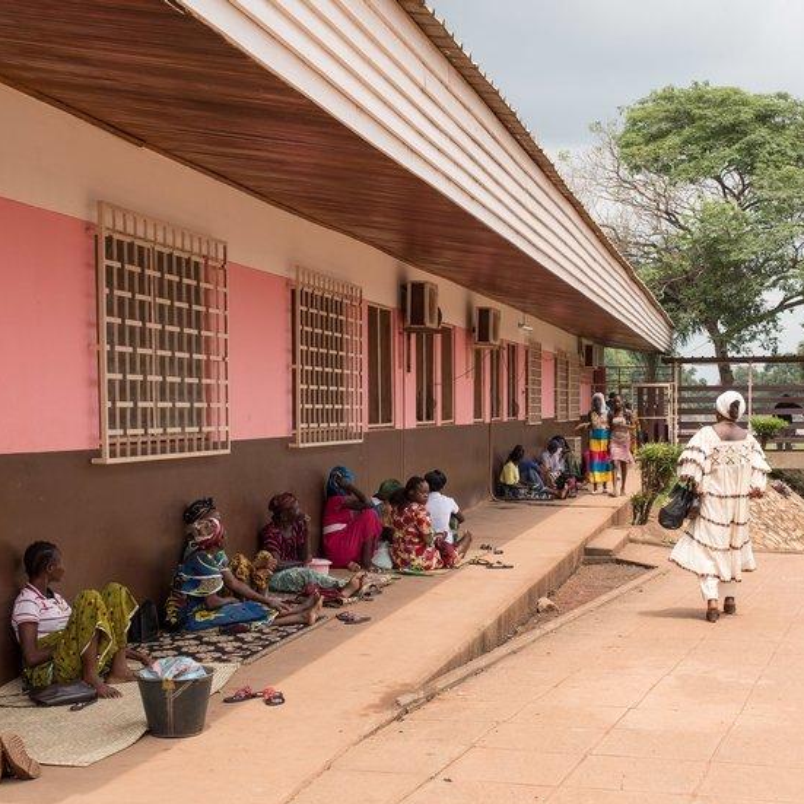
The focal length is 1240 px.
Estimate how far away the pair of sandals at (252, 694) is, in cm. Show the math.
Edges: (225, 696), (285, 699)
Actual span: about 29.8 cm
Apparent span = sqrt((285 - 225)^2 + (699 - 696)^2) = 60 px
Distance from the camera = focal length * actual span / apparent span = 1240 * 29.8 / 60 = 615.9 cm
